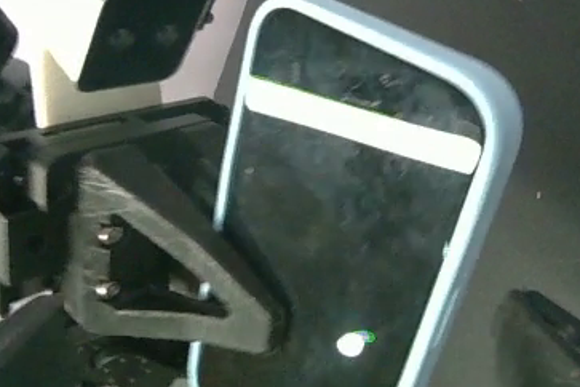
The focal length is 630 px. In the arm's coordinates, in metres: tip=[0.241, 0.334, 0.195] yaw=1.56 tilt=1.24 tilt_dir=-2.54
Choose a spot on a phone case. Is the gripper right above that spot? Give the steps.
Phone case: pixel (468, 74)
Where the gripper would land: right of the image
Error right in the image ≈ 0.010 m (measured parallel to the ground, though from here the point appears left of the landing spot)
Error up in the image ≈ 0.048 m
Image right, in the arm's axes = (cos(yaw), sin(yaw)) = (cos(1.56), sin(1.56)) = (0.011, 1.000)
Image up, in the arm's axes = (-sin(yaw), cos(yaw)) = (-1.000, 0.011)
Move = error right * image right + error up * image up = 0.010 * (0.011, 1.000) + 0.048 * (-1.000, 0.011) = (-0.048, 0.011) m
New position = tip + move = (0.241, 0.334) + (-0.048, 0.011) = (0.193, 0.345) m
Distance to move = sqrt((-0.048)^2 + 0.011^2) = 0.049 m
Lined up (within 0.02 m)? 0.049 >= 0.02, so no
